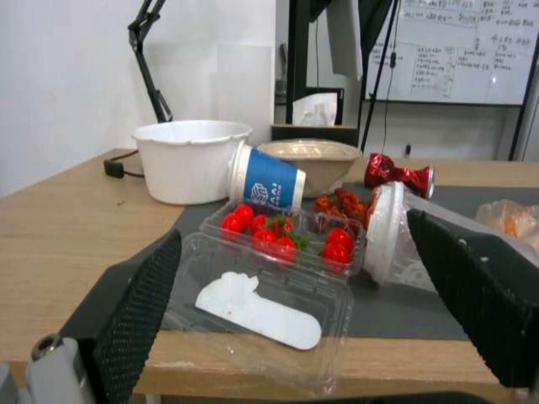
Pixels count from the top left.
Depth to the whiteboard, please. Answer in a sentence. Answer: The whiteboard is at a depth of 8 feet.
